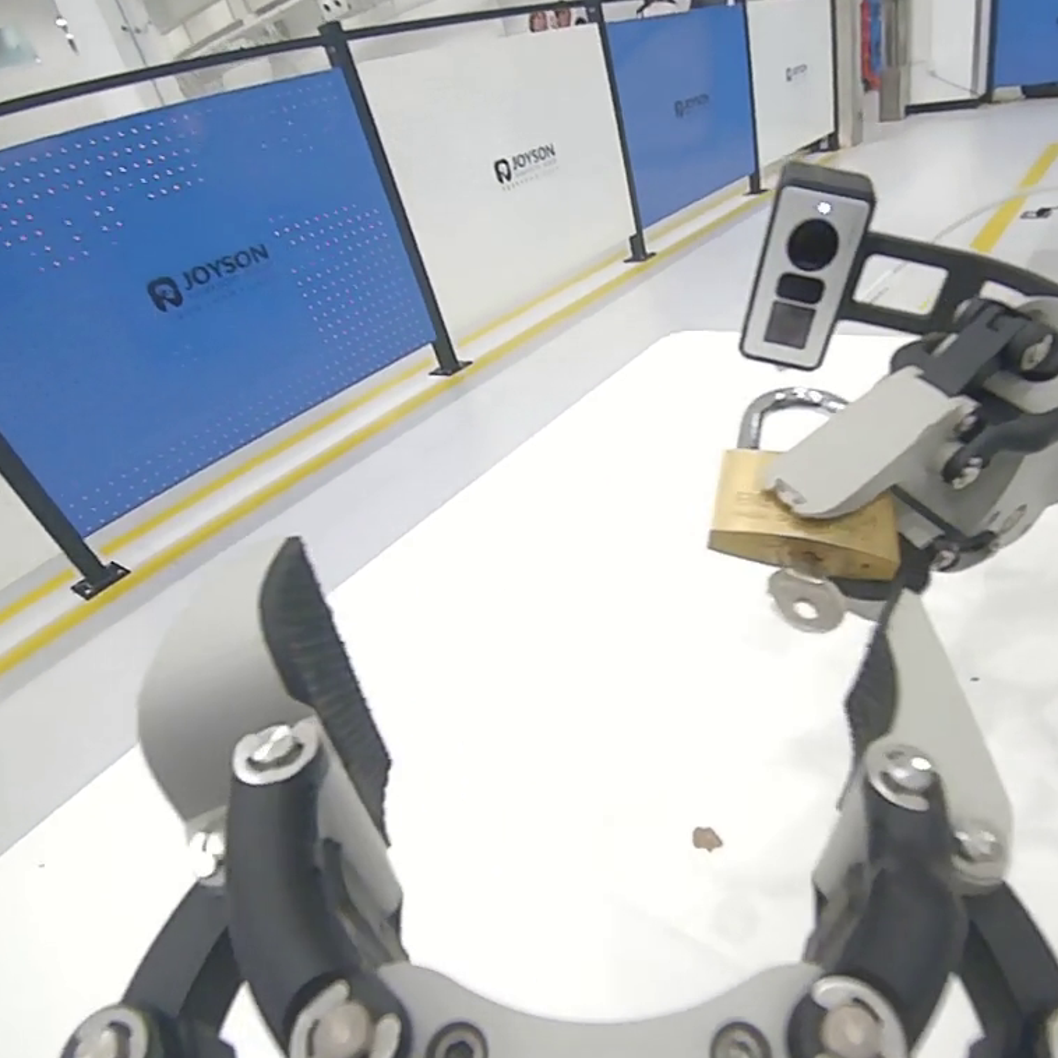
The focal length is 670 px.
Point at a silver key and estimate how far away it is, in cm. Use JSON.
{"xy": [810, 599], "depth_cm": 16.0}
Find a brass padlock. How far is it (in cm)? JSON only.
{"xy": [803, 522], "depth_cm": 15.9}
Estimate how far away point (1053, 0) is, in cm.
391.7
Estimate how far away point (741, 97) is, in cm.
371.5
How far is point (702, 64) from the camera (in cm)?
337.0
